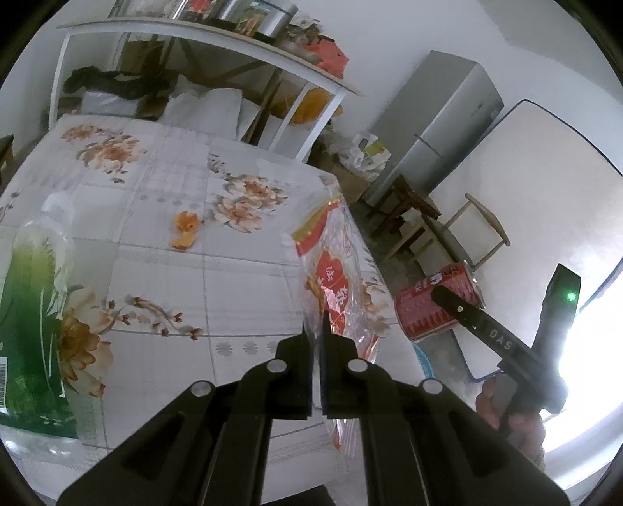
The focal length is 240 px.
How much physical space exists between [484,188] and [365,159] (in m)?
0.958

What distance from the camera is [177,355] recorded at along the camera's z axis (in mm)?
167

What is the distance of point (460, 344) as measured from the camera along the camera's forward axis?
1.348m

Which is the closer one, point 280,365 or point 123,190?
point 280,365

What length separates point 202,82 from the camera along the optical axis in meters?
1.103

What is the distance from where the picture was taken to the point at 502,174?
4.162ft

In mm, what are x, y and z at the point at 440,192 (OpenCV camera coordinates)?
(1055, -580, 1706)

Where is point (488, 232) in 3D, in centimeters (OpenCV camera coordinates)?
(119.3, -20.5, 129.8)

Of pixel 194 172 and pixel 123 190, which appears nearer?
pixel 123 190

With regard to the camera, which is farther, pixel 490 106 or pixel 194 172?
pixel 490 106

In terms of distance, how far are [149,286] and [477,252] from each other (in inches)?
68.06

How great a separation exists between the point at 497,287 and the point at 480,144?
1169mm

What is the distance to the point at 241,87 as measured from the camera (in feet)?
4.229

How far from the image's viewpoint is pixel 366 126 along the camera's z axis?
197.0cm

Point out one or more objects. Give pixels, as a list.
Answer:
- clear snack wrapper (334, 280)

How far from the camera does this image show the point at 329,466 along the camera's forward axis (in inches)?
6.32

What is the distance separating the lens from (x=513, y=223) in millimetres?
1173

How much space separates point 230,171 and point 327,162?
49.54 inches
